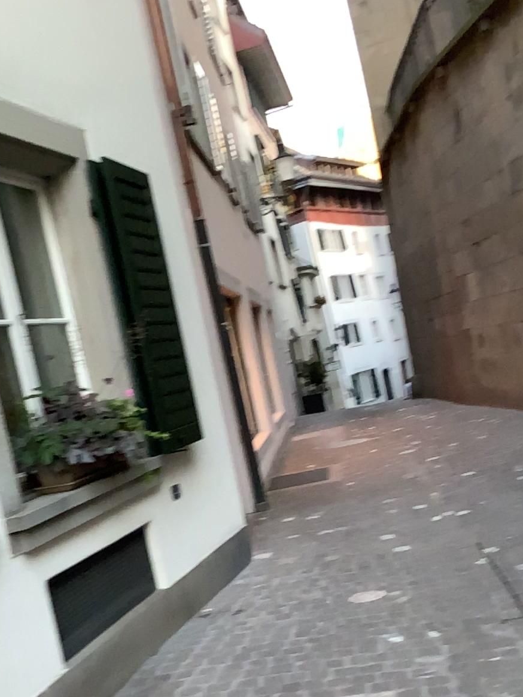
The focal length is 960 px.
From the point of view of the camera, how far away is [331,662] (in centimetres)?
395

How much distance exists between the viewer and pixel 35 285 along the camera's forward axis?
4.54 metres

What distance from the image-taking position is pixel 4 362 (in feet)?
13.8

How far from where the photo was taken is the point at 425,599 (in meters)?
4.61

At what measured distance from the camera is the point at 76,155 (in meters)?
4.97

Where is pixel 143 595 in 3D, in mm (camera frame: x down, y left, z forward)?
(1230, 590, 4697)

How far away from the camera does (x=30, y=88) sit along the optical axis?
15.2 feet

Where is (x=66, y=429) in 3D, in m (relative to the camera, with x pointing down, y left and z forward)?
(0.35, 0.85, 4.16)

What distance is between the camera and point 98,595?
4.29 m

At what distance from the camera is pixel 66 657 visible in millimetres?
3857

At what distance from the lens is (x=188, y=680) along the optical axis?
3.97 metres
